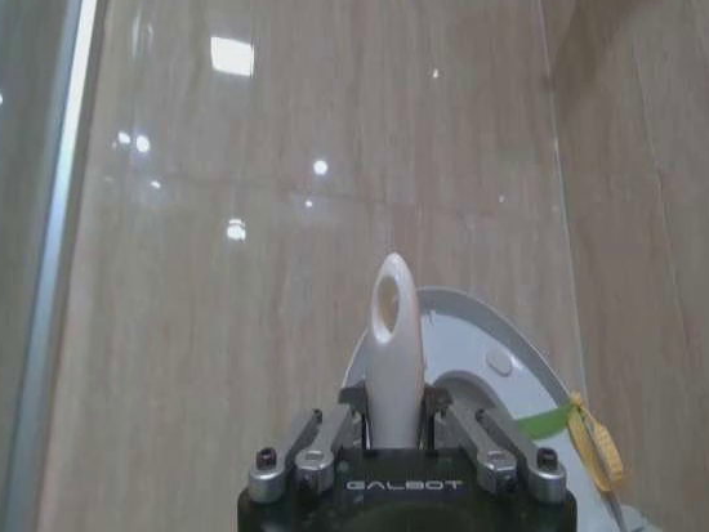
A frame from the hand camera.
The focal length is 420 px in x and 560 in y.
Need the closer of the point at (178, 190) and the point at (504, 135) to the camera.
The point at (178, 190).
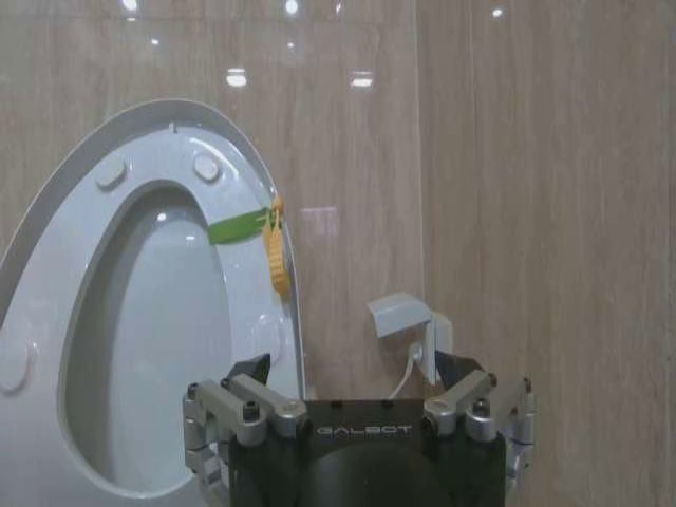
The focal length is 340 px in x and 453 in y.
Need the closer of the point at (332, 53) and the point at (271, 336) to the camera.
The point at (271, 336).
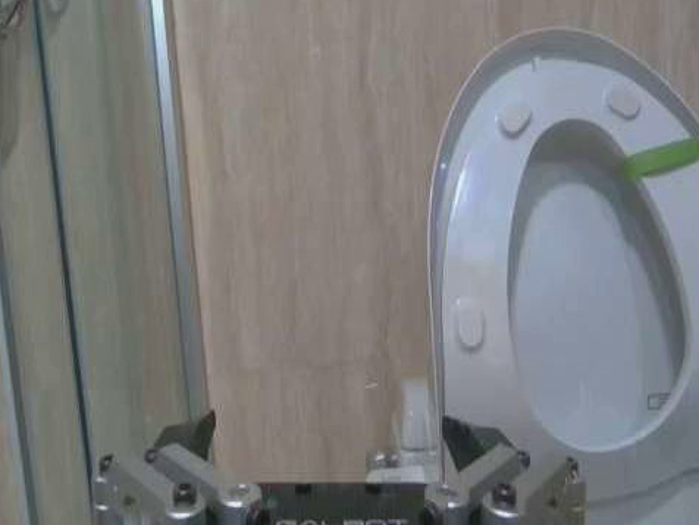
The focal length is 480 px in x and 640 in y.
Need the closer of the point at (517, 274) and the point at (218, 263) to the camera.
The point at (517, 274).
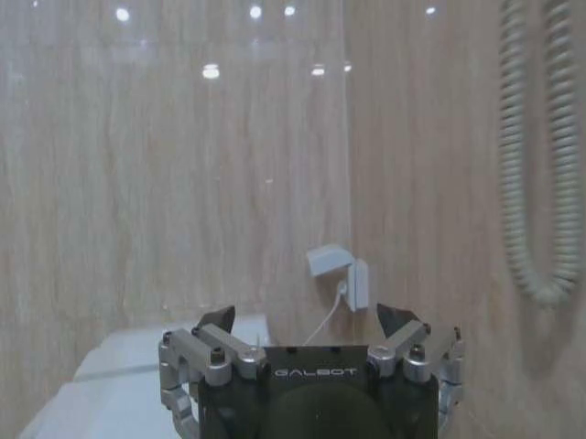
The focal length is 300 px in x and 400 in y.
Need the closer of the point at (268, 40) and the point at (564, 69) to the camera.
The point at (564, 69).
